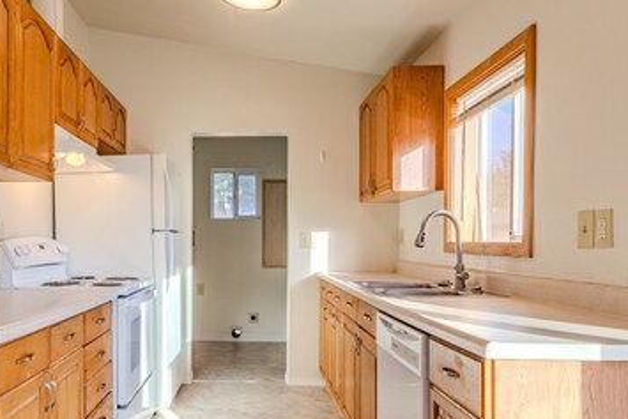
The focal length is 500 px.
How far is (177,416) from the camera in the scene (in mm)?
3046

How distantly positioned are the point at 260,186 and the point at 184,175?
1897 millimetres

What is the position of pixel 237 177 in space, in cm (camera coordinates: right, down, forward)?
(-89, -35, 567)

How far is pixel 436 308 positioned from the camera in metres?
1.75

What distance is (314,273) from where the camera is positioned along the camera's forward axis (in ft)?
12.9

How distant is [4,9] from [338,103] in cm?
262

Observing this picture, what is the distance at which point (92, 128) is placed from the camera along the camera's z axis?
2844mm

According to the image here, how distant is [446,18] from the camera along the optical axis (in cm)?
315

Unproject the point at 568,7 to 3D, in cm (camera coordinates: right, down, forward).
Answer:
(90, -73, 208)

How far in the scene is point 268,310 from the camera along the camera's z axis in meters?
5.58

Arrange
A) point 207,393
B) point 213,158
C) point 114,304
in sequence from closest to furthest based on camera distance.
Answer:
point 114,304
point 207,393
point 213,158

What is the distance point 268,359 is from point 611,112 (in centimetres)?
363

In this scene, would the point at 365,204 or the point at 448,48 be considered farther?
the point at 365,204

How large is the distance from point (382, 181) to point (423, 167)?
261 millimetres

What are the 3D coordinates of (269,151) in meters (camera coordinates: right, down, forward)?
(-0.53, -0.64, 5.68)

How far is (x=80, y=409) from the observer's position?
184cm

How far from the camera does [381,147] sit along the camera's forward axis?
342 centimetres

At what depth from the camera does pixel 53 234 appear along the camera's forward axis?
305 centimetres

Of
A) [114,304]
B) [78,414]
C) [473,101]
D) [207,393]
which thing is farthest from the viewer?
[207,393]

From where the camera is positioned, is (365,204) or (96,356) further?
(365,204)

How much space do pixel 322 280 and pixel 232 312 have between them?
219 centimetres

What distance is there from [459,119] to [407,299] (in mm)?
1471

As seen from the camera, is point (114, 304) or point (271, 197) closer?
point (114, 304)
